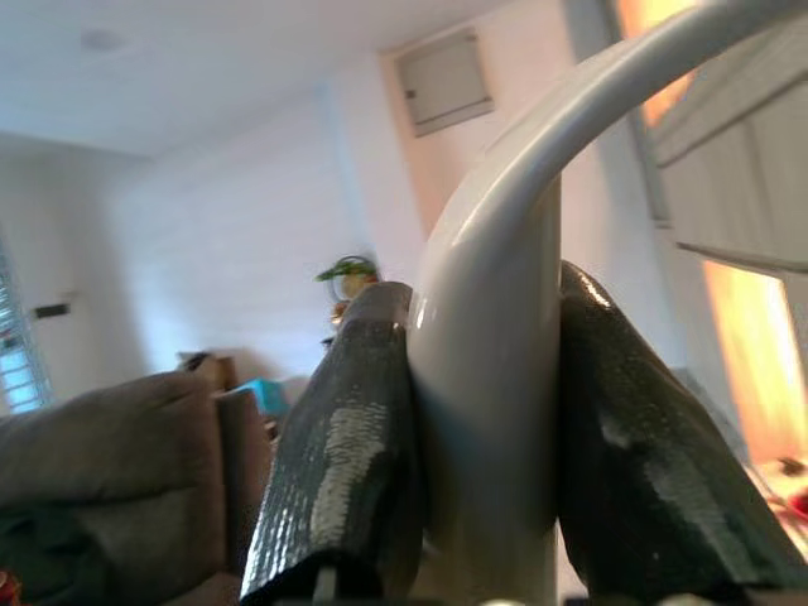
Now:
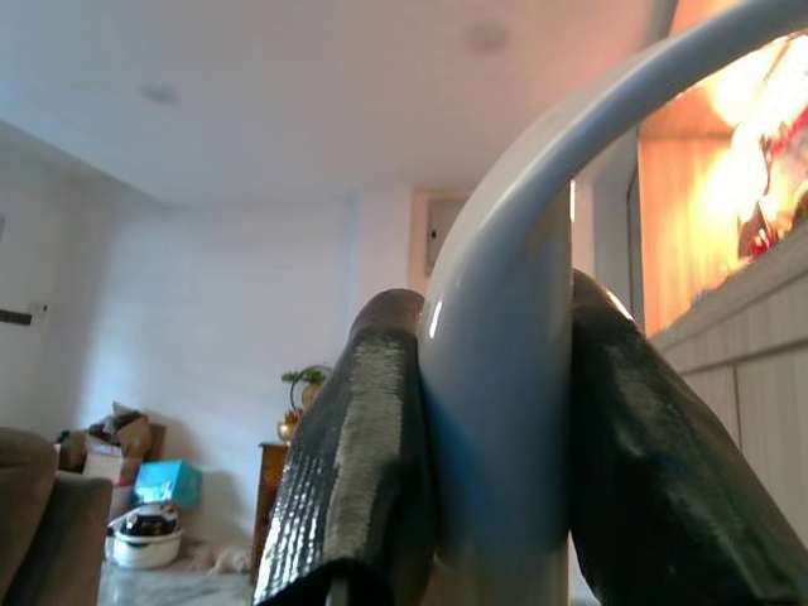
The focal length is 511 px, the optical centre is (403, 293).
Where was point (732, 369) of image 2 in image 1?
[744, 124]
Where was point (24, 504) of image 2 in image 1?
[204, 420]
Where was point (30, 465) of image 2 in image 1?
[193, 392]
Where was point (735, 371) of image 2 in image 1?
[747, 125]
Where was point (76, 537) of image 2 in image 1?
[248, 434]
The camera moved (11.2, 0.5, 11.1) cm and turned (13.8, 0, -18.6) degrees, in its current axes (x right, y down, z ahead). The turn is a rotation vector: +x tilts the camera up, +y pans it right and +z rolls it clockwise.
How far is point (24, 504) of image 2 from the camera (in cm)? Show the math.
Match in image 1: (204, 420)
Lens distortion: small
Without the rotation = (204, 420) rotated by (-13.8, 0, 18.6) degrees = (135, 480)
Parallax in x = 135 − 24 = 111 px
Pixels from centre = 135 − 403 = -268 px
Depth = (focal length × move right − pixels from centre × move ahead) ÷ parallax = (511 × 11.2 − (-268) × 11.1) ÷ 111 = (5723.2 − (-2974.8)) ÷ 111 = 8698 ÷ 111 = 78.4 cm
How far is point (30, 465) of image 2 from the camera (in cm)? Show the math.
Match in image 1: (193, 392)
Lens distortion: small
Without the rotation = (193, 392) rotated by (-13.8, 0, 18.6) degrees = (137, 446)
Parallax in x = 137 − 30 = 107 px
Pixels from centre = 137 − 403 = -266 px
Depth = (focal length × move right − pixels from centre × move ahead) ÷ parallax = (511 × 11.2 − (-266) × 11.1) ÷ 107 = (5723.2 − (-2952.6)) ÷ 107 = 8675.8 ÷ 107 = 81.1 cm
